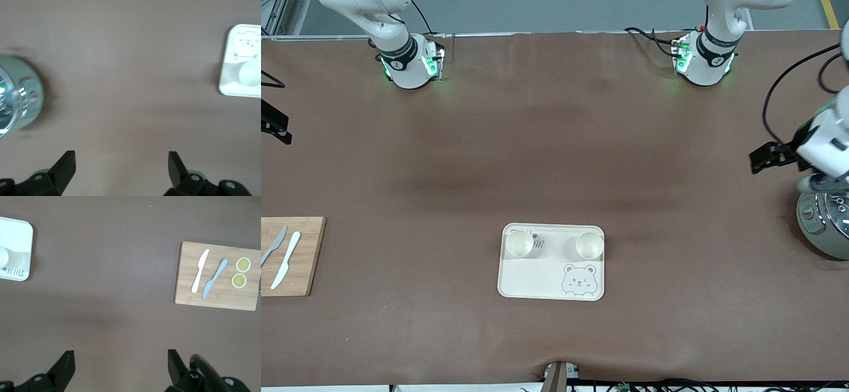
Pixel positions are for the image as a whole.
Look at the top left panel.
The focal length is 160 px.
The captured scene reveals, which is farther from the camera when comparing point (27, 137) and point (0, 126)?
point (27, 137)

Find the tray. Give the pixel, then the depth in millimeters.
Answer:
[234, 61], 508 millimeters

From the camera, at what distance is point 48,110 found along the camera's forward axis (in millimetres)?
561

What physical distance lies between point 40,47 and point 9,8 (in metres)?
0.144

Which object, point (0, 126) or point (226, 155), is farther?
point (226, 155)

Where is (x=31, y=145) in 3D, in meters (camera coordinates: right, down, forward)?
(-0.378, 0.171, 0.591)

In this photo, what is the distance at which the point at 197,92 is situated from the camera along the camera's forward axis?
0.535m

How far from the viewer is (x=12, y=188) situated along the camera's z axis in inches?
3.86

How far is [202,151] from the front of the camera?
1.904 feet

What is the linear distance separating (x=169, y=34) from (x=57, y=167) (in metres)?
0.492

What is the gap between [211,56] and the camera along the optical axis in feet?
1.674

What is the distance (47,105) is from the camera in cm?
55.7

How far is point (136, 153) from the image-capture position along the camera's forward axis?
588 millimetres

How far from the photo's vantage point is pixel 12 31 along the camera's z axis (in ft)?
1.666

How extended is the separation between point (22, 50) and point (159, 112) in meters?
0.507

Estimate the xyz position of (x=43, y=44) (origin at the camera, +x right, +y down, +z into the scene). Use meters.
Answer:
(-0.291, -0.180, 0.514)

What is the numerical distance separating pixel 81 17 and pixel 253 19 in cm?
53.3

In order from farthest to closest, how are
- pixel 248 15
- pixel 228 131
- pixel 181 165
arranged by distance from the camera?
pixel 228 131, pixel 248 15, pixel 181 165
